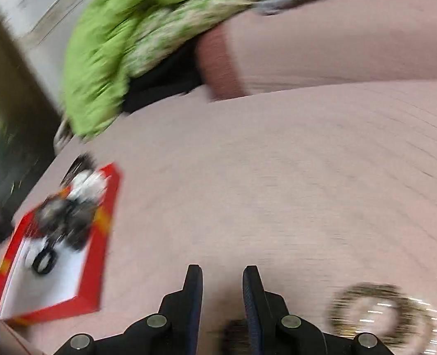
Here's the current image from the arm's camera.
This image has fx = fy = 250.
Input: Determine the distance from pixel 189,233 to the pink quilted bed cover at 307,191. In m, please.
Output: 0.135
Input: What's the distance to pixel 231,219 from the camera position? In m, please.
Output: 0.263
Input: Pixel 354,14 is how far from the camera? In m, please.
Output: 0.372
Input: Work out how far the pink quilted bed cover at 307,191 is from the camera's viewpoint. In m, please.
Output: 0.256
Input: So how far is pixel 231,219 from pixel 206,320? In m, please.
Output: 0.110
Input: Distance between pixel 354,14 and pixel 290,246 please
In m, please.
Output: 0.469
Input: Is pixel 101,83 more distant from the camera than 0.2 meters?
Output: Yep
